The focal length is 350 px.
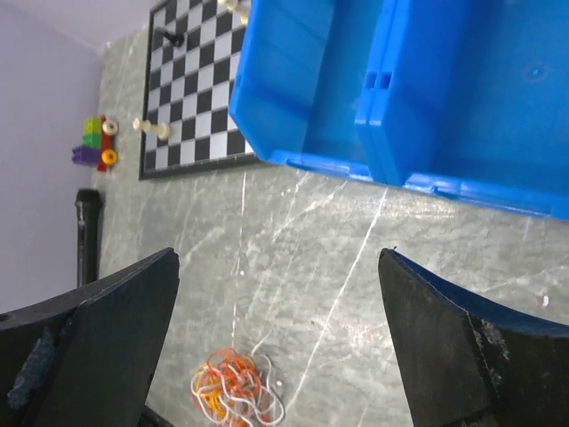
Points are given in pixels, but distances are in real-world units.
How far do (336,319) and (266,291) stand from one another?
0.104 m

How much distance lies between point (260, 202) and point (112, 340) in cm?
36.6

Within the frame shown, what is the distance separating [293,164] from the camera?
35.6cm

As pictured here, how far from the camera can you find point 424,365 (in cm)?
9.8

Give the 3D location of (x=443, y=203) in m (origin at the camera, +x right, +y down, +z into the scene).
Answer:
(0.136, -0.008, 0.314)

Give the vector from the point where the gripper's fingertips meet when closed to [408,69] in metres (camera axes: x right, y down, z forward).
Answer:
(0.089, -0.120, 0.100)

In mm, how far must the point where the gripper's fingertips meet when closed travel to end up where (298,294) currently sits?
269

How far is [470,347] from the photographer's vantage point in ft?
0.237

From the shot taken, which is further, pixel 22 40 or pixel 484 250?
pixel 22 40

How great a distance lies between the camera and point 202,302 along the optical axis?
0.515 m

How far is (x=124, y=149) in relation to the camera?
0.703 meters

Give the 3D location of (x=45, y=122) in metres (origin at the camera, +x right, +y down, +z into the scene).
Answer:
(-0.538, -0.195, 0.755)

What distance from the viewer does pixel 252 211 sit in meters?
0.462

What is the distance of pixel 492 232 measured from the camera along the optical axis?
0.945ft

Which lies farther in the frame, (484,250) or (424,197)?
(424,197)

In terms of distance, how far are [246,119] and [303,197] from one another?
11.7cm

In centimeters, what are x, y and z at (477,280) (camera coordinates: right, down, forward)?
(15.7, 5.8, 29.2)

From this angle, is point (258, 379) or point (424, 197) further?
point (258, 379)

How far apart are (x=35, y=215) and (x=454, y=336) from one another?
888 mm

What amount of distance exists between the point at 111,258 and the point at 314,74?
0.553 meters

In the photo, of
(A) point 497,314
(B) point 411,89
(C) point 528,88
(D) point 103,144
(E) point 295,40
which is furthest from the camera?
(D) point 103,144

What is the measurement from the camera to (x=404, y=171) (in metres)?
0.280

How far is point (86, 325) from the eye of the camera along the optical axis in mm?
82

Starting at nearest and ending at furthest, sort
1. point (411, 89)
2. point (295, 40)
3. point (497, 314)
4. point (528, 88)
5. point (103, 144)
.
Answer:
point (497, 314) → point (411, 89) → point (528, 88) → point (295, 40) → point (103, 144)

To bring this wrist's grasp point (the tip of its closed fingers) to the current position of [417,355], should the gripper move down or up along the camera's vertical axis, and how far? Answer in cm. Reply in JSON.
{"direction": "down", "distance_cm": 2.4}

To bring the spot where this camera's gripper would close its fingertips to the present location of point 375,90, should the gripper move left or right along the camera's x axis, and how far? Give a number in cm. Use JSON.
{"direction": "right", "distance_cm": 6.4}

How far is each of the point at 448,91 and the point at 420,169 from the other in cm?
7.9
